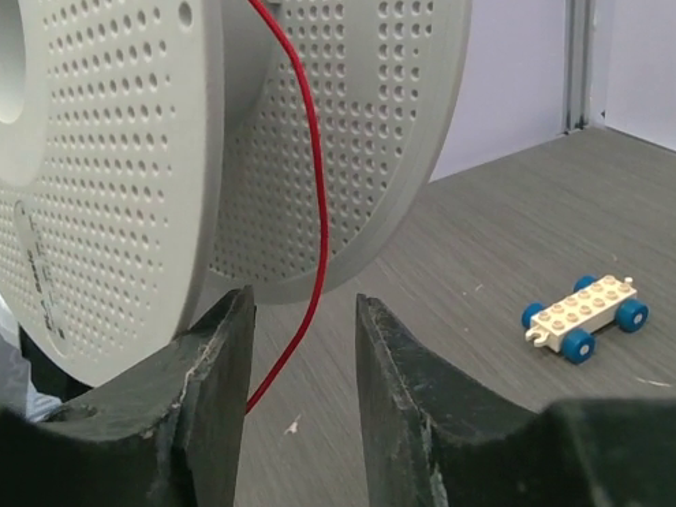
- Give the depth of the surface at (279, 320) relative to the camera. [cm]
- The camera is 62.3 cm from the surface at (279, 320).
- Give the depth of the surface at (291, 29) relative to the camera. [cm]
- The camera is 15.4 cm from the surface at (291, 29).
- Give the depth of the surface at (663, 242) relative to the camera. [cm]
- The camera is 63.2 cm from the surface at (663, 242).
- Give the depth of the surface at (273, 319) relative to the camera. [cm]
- The camera is 62.7 cm from the surface at (273, 319).
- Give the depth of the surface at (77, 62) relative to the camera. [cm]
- The camera is 11.1 cm from the surface at (77, 62).
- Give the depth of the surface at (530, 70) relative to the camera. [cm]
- The camera is 90.6 cm from the surface at (530, 70).
